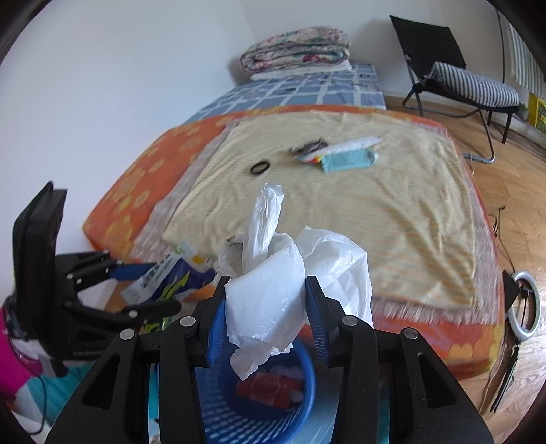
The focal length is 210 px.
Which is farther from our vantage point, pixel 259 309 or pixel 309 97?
pixel 309 97

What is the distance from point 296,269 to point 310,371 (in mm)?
199

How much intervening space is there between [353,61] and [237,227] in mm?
1781

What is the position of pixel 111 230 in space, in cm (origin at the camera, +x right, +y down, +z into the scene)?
(-45.2, 0.8, 47.8)

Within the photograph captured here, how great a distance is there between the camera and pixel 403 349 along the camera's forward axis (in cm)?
5.3

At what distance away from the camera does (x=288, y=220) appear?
0.309 metres

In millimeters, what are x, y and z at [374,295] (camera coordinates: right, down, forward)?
(124, 80, 214)

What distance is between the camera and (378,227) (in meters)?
0.261

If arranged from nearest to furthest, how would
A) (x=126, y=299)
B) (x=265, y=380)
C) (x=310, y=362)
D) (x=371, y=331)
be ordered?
(x=371, y=331) < (x=126, y=299) < (x=310, y=362) < (x=265, y=380)

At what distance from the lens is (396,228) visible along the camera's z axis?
25.2cm

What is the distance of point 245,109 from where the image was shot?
0.807 meters

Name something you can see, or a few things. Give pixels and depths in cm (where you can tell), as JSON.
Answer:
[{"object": "basket", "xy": [300, 402]}, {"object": "packet", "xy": [167, 279], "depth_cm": 18.3}, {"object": "red wrapper", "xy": [269, 389], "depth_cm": 37.6}, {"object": "crumpled white plastic bag", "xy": [269, 300], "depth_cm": 10.2}, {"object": "ring light", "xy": [527, 303]}]

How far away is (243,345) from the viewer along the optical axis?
102mm

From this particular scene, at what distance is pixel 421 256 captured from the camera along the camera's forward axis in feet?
0.716

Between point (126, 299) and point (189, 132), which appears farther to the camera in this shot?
point (189, 132)

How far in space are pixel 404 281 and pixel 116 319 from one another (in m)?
0.296

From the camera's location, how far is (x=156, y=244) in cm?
36.3

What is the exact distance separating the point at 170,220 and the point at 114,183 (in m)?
0.611
